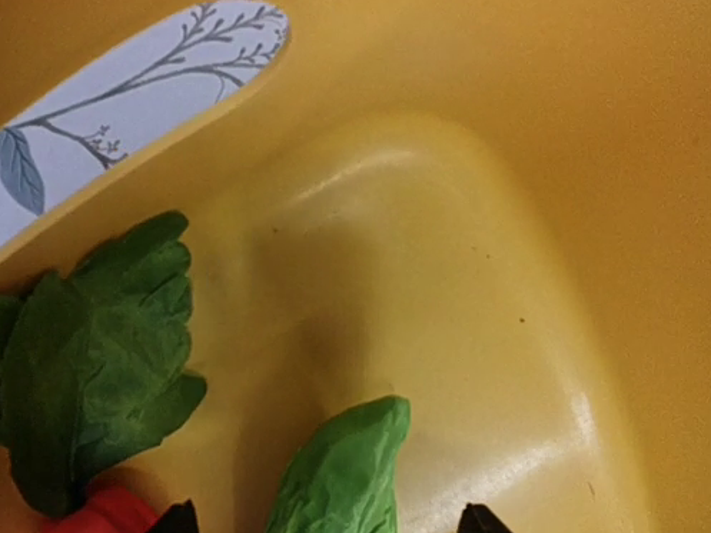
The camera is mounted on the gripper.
Input: Say the depth of the point at (23, 217). Measure in centimeters.
Output: 13.3 cm
Input: i need the depth for the point at (365, 0)
Measure in centimeters.
Output: 6.7 cm
Input: Can you see whether the point at (265, 443) or the point at (657, 357) is farther from the camera?
Output: the point at (265, 443)
Input: In this picture, how far from the camera is the point at (305, 333), in centimeters?
Output: 14.3 cm
Input: What's the distance to the point at (445, 309) from the camera position, in centimeters?
Output: 14.8 cm
